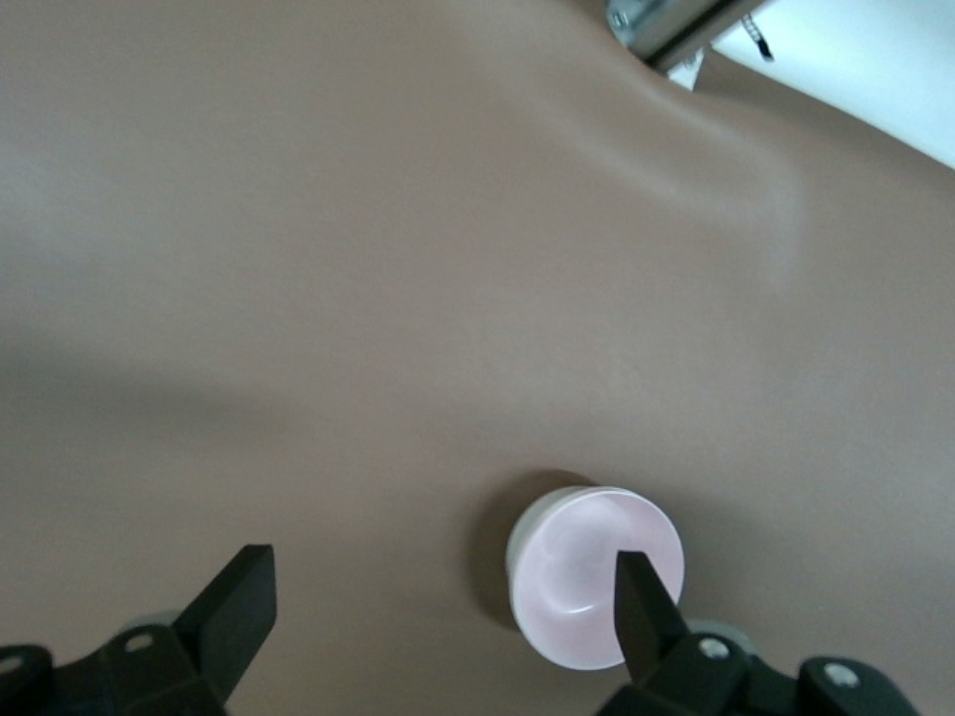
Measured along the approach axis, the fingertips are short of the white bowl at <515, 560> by 195 millimetres.
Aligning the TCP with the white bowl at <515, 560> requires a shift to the right.
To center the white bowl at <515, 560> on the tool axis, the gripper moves 31 millimetres to the right and 79 millimetres down.
